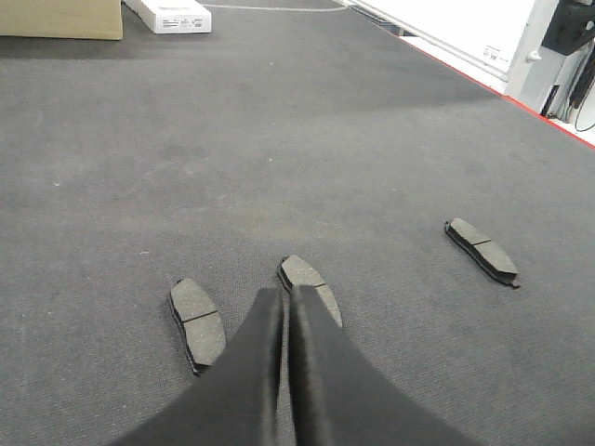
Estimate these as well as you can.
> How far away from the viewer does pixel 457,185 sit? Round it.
27 in
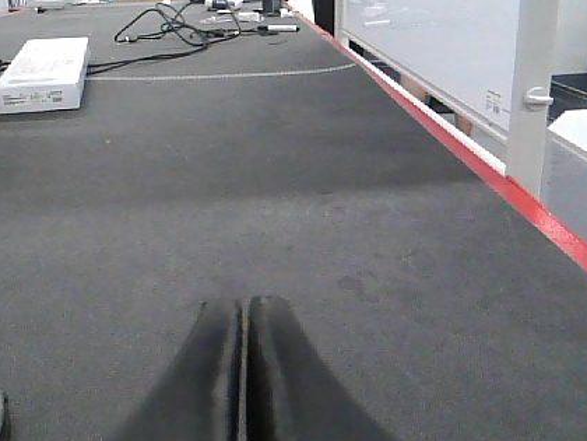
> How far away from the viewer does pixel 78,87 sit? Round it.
45 in
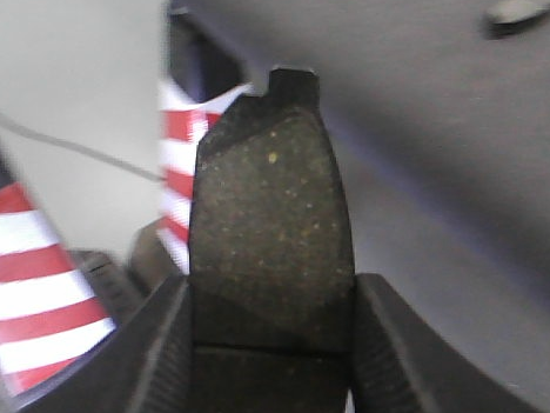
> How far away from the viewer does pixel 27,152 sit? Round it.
61 in
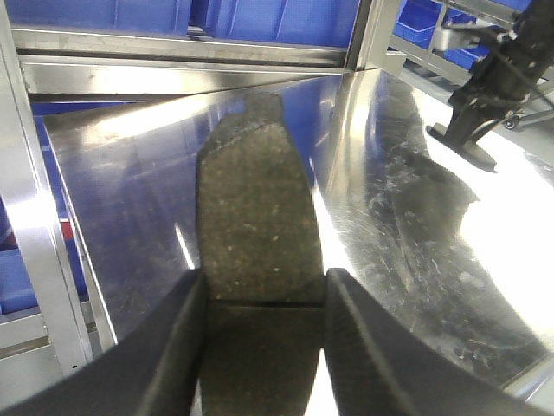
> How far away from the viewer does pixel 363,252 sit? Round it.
17 in
